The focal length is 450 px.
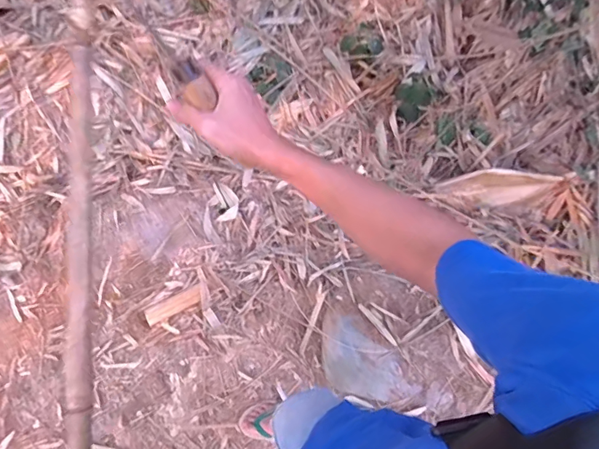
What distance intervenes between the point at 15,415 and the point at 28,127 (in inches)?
50.28

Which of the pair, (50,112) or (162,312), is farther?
(50,112)

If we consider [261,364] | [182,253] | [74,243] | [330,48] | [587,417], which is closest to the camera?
[587,417]

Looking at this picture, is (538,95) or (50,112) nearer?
(538,95)

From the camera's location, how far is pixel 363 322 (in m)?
1.461

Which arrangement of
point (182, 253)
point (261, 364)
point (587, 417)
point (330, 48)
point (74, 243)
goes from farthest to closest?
point (330, 48), point (182, 253), point (261, 364), point (74, 243), point (587, 417)

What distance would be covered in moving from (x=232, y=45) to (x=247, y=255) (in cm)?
103.8

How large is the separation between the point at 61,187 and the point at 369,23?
5.022 ft

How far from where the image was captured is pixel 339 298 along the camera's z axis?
60.94 inches

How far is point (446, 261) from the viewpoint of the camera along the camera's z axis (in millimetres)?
408

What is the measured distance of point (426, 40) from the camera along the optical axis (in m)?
1.833

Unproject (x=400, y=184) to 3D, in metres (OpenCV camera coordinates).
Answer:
(0.368, -0.148, 1.635)

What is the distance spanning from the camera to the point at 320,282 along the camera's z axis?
62.88 inches

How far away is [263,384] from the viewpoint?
1504mm

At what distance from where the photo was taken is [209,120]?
48.2 centimetres

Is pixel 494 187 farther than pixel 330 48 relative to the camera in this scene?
No

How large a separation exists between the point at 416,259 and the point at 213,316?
4.209ft

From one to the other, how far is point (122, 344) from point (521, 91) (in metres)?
1.767

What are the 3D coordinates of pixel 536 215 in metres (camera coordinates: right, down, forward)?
(0.835, -0.031, 1.573)

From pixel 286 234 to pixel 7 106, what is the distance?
161.2cm

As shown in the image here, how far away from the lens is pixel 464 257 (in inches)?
15.55

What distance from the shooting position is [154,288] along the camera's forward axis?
1.712 meters

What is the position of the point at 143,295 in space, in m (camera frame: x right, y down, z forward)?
(-0.599, 0.273, 1.714)
